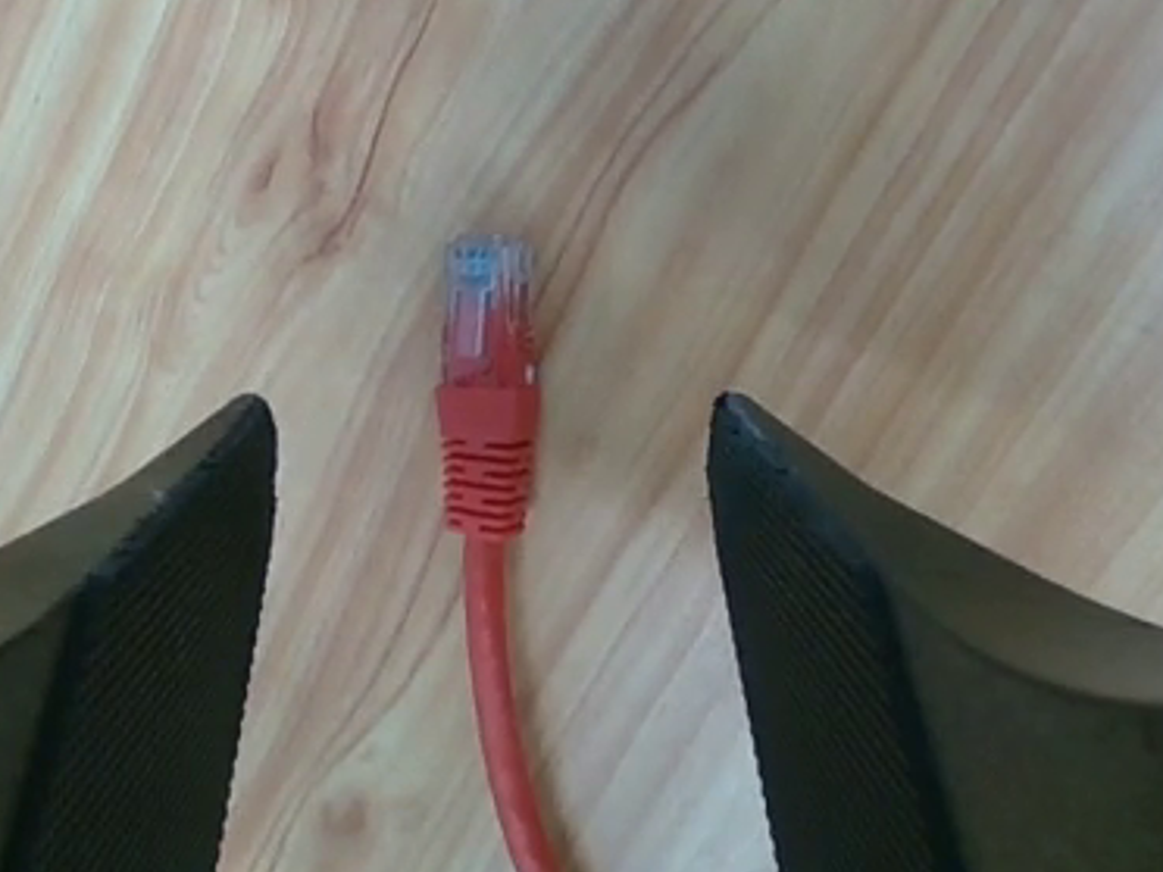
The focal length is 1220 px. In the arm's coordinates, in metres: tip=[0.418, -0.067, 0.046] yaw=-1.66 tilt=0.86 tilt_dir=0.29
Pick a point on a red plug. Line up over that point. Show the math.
Red plug: pixel (489, 354)
Going straight down, the gripper lands at: (578, 403)
Error right in the image ≈ -0.011 m
Error up in the image ≈ 0.007 m
Image right, in the arm's axes = (cos(yaw), sin(yaw)) = (cos(-1.66), sin(-1.66)) = (-0.089, -0.996)
Image up, in the arm's axes = (-sin(yaw), cos(yaw)) = (0.996, -0.089)
Move = error right * image right + error up * image up = -0.011 * (-0.089, -0.996) + 0.007 * (0.996, -0.089) = (0.008, 0.010) m
Goal = tip + move = (0.418, -0.067) + (0.008, 0.010) = (0.426, -0.057) m
Distance to move = sqrt(0.008^2 + 0.010^2) = 0.013 m
Lined up before the move (within 0.02 m)? 0.013 < 0.02, so yes
